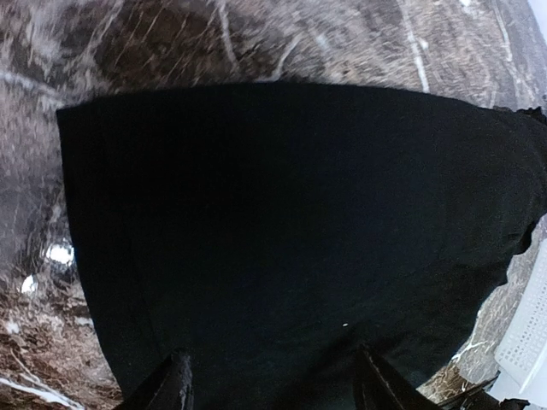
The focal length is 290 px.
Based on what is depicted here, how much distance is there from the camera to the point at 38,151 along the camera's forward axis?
101 mm

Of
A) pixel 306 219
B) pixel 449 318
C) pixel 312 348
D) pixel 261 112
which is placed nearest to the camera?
pixel 261 112

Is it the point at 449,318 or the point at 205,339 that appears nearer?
the point at 205,339

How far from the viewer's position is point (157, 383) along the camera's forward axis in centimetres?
6.4

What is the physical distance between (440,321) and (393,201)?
0.406 ft

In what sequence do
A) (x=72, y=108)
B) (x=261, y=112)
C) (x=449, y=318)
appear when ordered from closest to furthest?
(x=72, y=108) → (x=261, y=112) → (x=449, y=318)

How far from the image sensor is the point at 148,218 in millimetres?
123

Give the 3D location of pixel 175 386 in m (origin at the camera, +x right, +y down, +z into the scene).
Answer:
(-0.024, 0.049, 0.066)

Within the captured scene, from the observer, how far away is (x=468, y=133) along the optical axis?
19.7cm

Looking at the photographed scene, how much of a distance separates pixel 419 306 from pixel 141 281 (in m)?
0.21

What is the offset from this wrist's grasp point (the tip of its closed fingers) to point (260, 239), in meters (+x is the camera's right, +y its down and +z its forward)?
(-0.005, -0.037, 0.056)

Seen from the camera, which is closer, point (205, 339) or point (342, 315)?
point (205, 339)

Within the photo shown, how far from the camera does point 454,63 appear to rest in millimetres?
196

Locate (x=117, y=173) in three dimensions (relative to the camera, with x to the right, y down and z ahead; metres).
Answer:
(-0.063, -0.014, 0.112)

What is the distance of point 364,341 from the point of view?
0.20 metres

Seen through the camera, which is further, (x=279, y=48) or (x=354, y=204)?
(x=354, y=204)

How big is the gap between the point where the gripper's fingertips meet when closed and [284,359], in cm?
9.3

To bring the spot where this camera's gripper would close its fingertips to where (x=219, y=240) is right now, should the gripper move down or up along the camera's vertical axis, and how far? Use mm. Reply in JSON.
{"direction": "up", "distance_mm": 37}

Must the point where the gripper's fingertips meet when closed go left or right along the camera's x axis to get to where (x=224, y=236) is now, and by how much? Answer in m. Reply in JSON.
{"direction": "left", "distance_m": 0.023}

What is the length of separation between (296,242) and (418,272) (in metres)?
0.12

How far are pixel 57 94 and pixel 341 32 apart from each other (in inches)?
6.04

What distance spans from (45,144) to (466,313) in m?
0.32

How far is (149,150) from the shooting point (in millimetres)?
116

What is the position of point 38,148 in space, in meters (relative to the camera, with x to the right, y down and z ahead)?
(-0.100, -0.025, 0.100)

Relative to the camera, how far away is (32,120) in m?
0.10

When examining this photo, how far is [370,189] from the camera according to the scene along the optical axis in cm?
17.3

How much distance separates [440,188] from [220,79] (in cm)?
18.0
